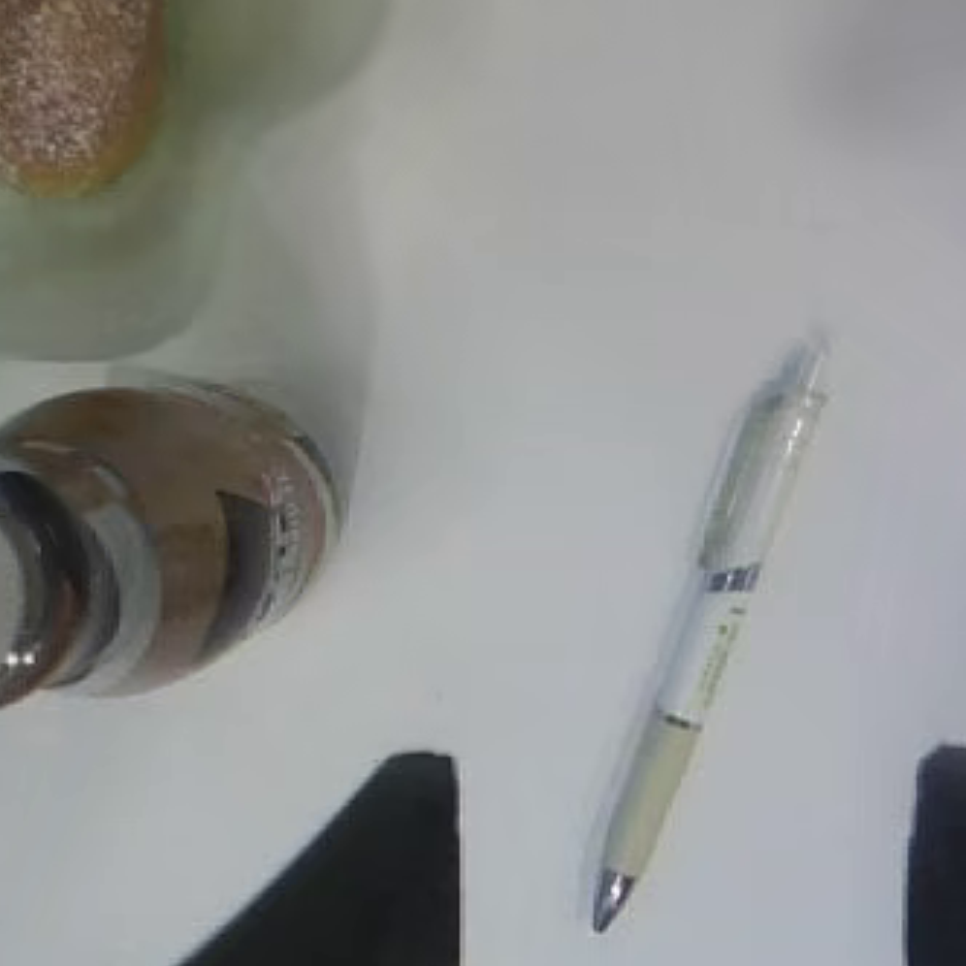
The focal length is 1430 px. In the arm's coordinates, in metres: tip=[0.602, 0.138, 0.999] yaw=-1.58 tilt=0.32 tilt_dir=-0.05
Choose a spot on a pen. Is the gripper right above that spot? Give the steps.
Pen: pixel (711, 638)
Spot straight below the gripper: (659, 560)
Offset right in the image ≈ 0.012 m
Offset up in the image ≈ -0.017 m
Image right, in the arm's axes = (cos(yaw), sin(yaw)) = (cos(-1.58), sin(-1.58)) = (-0.009, -1.000)
Image up, in the arm's axes = (-sin(yaw), cos(yaw)) = (1.000, -0.009)
Move = offset right × image right + offset up × image up = 0.012 × (-0.009, -1.000) + (-0.017) × (1.000, -0.009) = (-0.017, -0.012) m
Target = tip + move = (0.602, 0.138) + (-0.017, -0.012) = (0.585, 0.126) m
Length of the move = √((-0.017)² + (-0.012)²) = 0.021 m
Lined up (within 0.02 m)? 0.021 ≥ 0.02, so no
